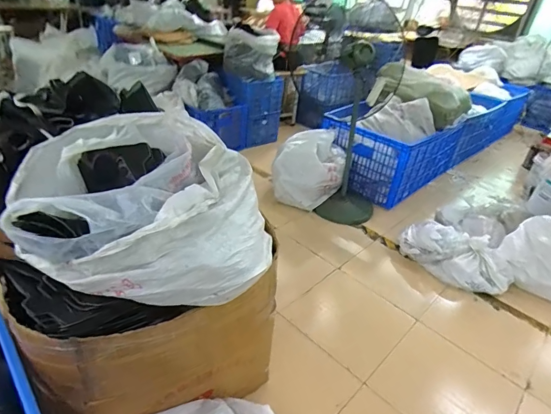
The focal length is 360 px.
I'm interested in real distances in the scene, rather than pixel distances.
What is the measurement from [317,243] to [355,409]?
45.29 inches

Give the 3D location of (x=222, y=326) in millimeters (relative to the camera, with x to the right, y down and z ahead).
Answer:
(-152, 346, 1046)

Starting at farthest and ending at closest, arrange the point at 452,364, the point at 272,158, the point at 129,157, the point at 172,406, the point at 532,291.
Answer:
the point at 272,158
the point at 532,291
the point at 452,364
the point at 172,406
the point at 129,157

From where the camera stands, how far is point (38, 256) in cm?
72.6

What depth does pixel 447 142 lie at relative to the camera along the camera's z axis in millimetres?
2676

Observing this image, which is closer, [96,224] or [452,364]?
[96,224]

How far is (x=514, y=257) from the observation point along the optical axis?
192.5cm

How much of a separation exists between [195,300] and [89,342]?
254 mm

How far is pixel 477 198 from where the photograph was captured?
8.319 feet

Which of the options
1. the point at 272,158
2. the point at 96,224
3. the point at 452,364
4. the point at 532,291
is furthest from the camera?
the point at 272,158

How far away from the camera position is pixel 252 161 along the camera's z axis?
2863mm

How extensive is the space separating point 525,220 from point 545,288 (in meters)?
0.360

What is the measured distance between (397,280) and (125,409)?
1.528 metres

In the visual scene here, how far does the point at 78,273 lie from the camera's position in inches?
29.25

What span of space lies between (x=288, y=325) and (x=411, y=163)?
1436 mm

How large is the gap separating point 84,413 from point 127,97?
43.00 inches

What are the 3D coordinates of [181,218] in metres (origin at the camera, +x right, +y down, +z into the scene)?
(-0.198, 0.026, 0.772)

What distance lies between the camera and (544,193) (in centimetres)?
224.1

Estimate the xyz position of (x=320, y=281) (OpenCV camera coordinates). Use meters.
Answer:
(0.233, 0.386, 1.880)

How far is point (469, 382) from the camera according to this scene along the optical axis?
150.0 cm

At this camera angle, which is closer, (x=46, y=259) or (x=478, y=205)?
(x=46, y=259)

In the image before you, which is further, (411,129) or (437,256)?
(411,129)

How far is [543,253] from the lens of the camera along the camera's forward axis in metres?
1.844
